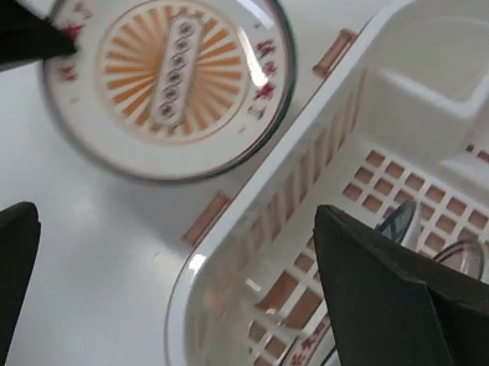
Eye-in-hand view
On which side, left or right, of the fingers is the plate at (173, 92)? -> Left
From the jaws, how far left or right is the dish rack at (448, 108)? -> Right by 21.9 cm
If the gripper moves 46 cm in the direction it points, is it still short of the plate at (173, 92), or not? Answer yes or no. -> No
